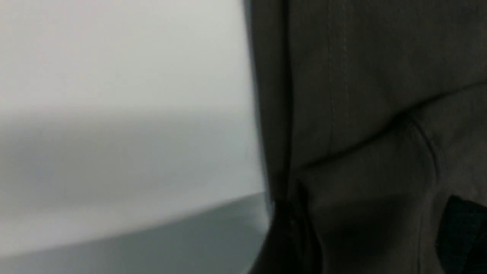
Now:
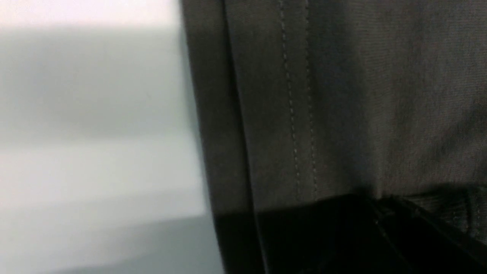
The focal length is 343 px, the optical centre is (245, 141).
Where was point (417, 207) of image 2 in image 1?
moved
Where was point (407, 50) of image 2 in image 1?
out of view
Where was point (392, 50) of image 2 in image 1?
out of view
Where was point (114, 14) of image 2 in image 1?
out of view
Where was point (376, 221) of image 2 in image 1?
on the gripper
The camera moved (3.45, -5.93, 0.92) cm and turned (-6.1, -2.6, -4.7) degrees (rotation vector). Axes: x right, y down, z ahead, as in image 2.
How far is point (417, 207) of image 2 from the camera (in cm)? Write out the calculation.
Same point in image 1: it moved, so can't triangulate
Estimated depth ≈ 11.1 cm
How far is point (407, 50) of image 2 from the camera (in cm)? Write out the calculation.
Same point in image 1: out of view, so can't triangulate
Estimated depth ≈ 10.9 cm
